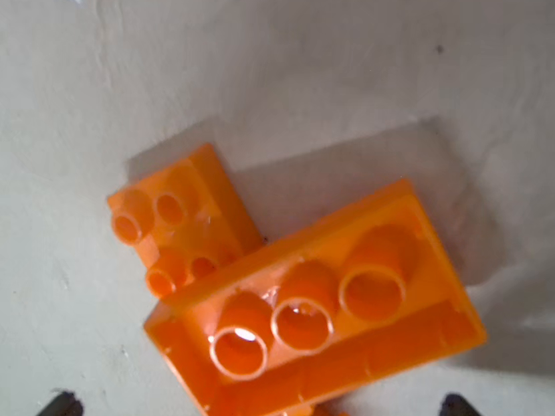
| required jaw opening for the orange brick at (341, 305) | 3.3 cm |
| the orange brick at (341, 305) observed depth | 8.9 cm |
